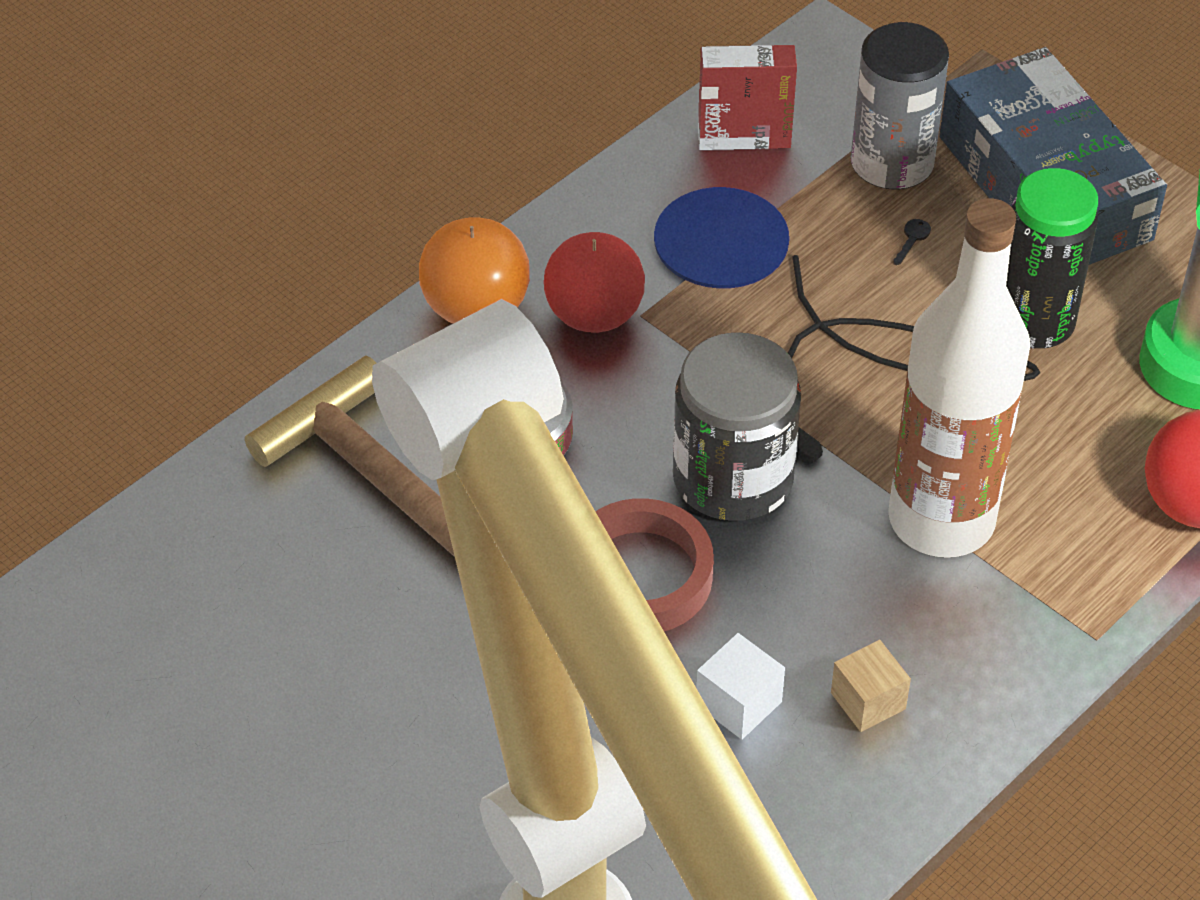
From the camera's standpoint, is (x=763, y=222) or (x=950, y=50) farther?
(x=950, y=50)

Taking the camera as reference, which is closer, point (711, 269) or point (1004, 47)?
point (711, 269)

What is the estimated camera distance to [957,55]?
3.373 meters

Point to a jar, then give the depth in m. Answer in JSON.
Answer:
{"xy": [736, 426], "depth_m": 1.731}

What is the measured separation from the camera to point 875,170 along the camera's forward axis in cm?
200.3

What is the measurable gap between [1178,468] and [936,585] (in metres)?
0.183

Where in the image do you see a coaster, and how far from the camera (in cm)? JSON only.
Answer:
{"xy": [721, 237], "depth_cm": 198.0}

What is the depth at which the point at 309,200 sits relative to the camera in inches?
126.36

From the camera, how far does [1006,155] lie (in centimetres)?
195.9

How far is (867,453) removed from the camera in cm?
185.1

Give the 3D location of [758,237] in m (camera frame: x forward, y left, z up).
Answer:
(1.980, -0.122, 0.164)

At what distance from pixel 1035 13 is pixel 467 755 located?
2.015 metres

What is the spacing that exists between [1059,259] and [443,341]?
0.700 m

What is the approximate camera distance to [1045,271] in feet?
6.040

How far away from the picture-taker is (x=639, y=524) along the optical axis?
1800 mm

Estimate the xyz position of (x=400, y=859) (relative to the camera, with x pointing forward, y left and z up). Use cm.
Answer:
(164.3, 12.8, -26.2)

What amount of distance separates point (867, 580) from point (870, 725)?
121 mm

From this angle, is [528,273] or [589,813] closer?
[589,813]

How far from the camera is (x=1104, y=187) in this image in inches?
76.08
